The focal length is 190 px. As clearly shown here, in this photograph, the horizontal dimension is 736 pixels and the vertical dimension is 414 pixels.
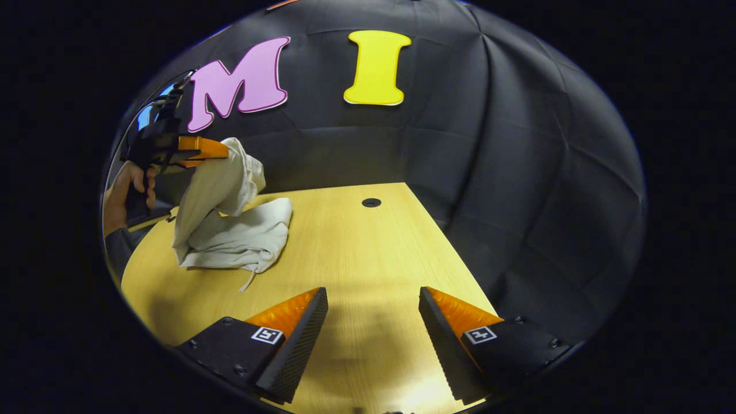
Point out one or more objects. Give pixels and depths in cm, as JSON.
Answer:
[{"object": "wooden tabletop", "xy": [356, 253], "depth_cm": 34.8}]

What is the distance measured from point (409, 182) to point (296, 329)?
0.60m

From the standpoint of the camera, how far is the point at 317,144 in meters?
0.49

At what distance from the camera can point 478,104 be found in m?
0.38

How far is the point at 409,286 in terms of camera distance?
0.27 meters

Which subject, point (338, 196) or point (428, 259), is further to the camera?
point (338, 196)

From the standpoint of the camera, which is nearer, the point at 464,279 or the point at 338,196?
the point at 464,279

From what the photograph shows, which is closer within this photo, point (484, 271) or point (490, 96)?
point (490, 96)

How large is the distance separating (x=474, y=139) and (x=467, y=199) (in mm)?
224

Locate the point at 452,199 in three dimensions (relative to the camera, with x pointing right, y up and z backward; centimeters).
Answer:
(29.0, 4.8, -58.9)

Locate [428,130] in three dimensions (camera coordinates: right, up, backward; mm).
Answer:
(180, 281, -489)

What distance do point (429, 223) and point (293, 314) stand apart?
1.260 feet

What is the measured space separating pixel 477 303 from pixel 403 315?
0.12 m

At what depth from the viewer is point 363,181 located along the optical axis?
0.61 m

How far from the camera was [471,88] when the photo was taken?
0.36 m

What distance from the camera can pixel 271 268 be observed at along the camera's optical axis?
307 millimetres

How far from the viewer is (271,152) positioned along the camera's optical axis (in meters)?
0.48

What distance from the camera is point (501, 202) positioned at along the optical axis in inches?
18.21
